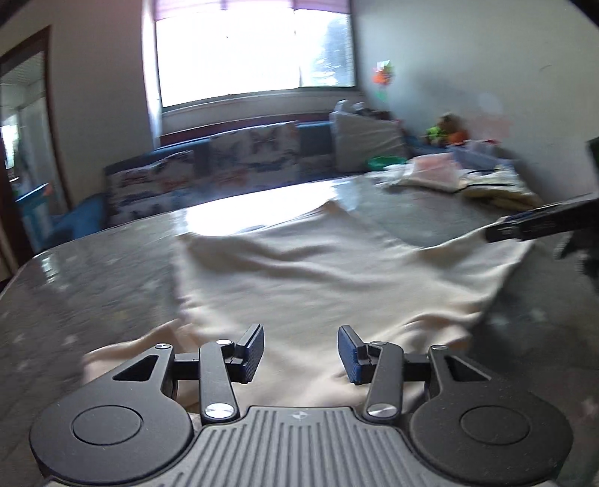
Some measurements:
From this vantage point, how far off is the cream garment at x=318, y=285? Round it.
About 30 cm.
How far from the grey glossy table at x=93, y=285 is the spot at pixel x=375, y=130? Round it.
About 208 cm.
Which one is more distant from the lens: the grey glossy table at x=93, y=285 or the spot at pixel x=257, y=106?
The spot at pixel x=257, y=106.
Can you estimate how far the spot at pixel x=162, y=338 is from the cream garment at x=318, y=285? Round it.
About 17 cm.
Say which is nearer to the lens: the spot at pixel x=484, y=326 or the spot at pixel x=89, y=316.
The spot at pixel x=484, y=326.
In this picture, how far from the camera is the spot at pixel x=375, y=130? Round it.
About 190 cm.
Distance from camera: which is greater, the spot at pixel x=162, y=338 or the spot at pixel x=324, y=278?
The spot at pixel x=324, y=278.
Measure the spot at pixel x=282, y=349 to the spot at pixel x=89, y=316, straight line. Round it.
About 25 cm.
